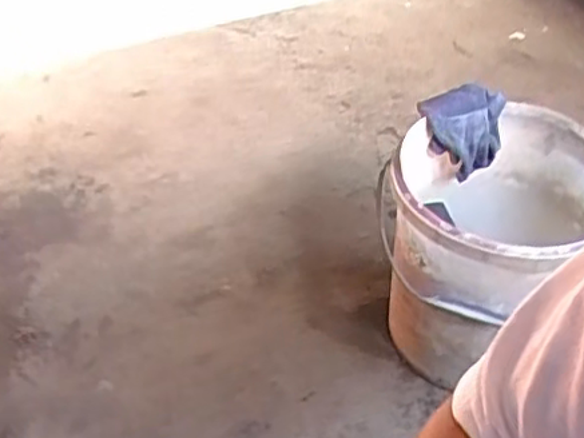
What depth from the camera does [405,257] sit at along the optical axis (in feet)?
3.295

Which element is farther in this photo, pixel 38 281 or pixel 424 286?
pixel 38 281

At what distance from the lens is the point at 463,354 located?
1.014m

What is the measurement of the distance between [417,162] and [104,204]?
0.596m

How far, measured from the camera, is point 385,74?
1670mm

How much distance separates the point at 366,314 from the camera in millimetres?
1182

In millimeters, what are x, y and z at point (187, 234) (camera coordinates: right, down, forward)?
(-176, 26, 1313)

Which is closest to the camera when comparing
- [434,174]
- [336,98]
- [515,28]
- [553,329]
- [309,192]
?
[553,329]

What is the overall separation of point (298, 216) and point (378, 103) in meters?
0.389

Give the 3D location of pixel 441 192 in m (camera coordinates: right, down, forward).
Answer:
(0.222, -0.039, 1.134)

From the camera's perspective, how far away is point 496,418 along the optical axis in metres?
0.407

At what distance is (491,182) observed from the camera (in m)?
1.110

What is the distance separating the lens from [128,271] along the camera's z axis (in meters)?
1.244

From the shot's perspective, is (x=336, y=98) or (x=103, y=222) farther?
(x=336, y=98)

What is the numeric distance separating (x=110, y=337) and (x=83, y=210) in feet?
0.991

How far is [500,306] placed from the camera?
925 mm

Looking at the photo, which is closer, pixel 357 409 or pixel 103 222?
pixel 357 409

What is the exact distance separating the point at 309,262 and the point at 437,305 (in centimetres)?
32.1

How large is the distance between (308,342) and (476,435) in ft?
2.388

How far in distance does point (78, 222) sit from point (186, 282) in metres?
0.247

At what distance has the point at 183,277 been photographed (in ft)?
4.033

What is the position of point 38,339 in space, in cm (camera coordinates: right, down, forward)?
(-36.4, 17.4, 112.2)

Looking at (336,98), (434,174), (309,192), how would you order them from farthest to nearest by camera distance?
(336,98) > (309,192) > (434,174)
